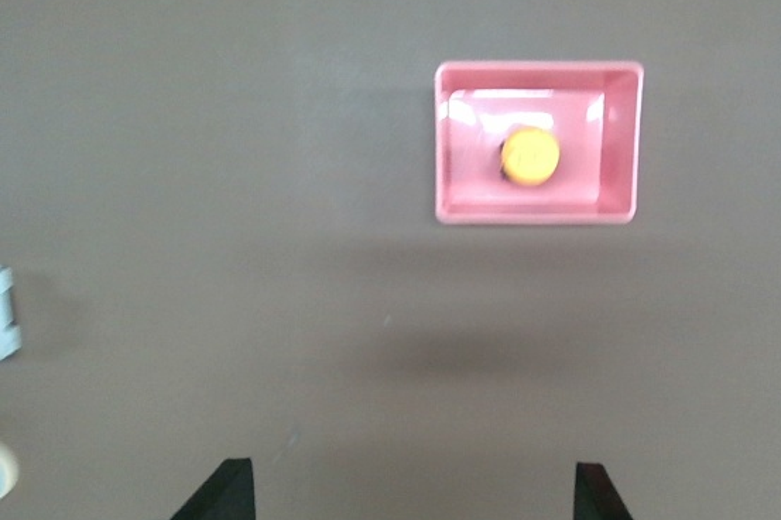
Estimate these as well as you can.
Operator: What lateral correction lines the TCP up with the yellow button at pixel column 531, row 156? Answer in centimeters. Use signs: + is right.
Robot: 6.5
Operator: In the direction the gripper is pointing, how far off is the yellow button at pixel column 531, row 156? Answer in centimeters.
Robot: 22.2
